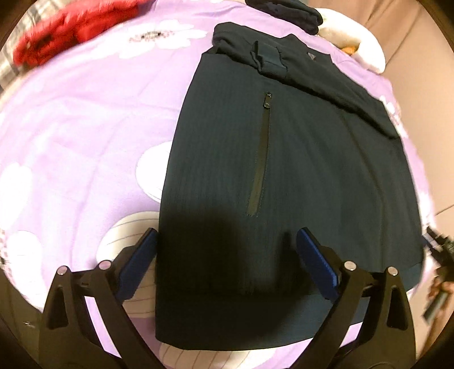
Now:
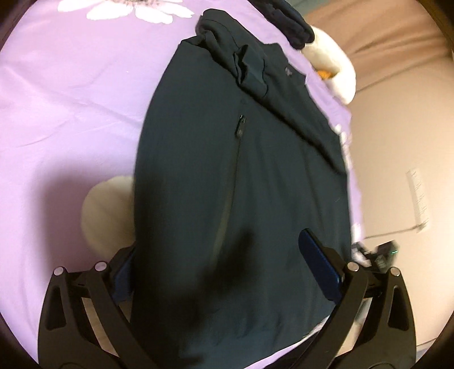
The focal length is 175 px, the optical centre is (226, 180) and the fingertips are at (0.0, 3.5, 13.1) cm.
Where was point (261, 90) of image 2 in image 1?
[281, 72]
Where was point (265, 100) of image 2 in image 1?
[288, 79]
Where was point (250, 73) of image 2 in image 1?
[265, 61]
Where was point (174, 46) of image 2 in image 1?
[197, 58]
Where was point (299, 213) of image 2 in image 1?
[348, 174]
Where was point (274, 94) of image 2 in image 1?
[296, 72]
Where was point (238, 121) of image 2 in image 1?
[264, 98]
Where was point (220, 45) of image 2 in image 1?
[235, 48]
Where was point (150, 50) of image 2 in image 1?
[178, 66]
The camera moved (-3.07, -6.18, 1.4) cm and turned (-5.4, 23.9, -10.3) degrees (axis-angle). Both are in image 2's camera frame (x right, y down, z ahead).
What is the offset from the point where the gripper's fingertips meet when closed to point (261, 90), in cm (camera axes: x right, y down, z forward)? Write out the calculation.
Match in image 1: (281, 72)
Lens distortion: too large to triangulate
Depth by eye ≈ 24.8 cm
Right of the camera ≈ 5.5 cm
Down from the camera ≈ -14.3 cm
From the fingertips = (right, down, depth) - fingertips = (5.5, -14.3, 24.8) - (0.0, 3.5, 13.1) = (5.5, -17.8, 11.7) cm
Would closing now pinch that exact spot? no
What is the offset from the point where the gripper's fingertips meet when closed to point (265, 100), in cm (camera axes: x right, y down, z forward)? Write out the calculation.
Match in image 1: (288, 79)
Lens distortion: too large to triangulate
Depth by eye ≈ 25.4 cm
Right of the camera ≈ 6.2 cm
Down from the camera ≈ -12.8 cm
From the fingertips = (right, down, depth) - fingertips = (6.2, -12.8, 25.4) - (0.0, 3.5, 13.1) = (6.2, -16.3, 12.3) cm
Would closing now pinch that exact spot? no
